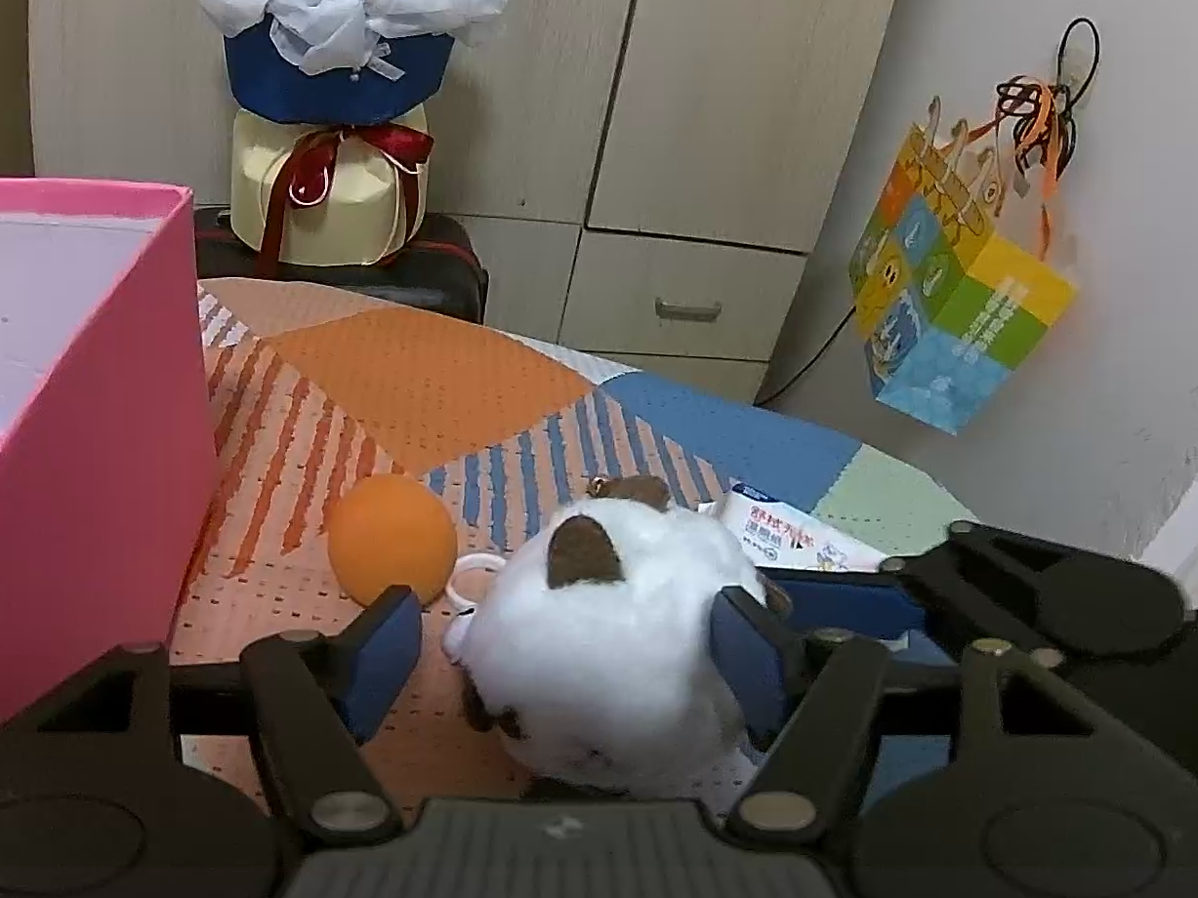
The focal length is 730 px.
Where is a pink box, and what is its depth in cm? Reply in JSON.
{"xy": [38, 310], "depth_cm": 18.7}
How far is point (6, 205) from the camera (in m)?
0.166
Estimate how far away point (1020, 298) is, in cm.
51.4
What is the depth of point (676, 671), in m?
0.147
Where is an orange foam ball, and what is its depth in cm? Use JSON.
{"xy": [391, 530], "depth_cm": 20.9}
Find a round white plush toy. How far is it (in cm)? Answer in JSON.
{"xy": [597, 680], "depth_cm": 14.8}
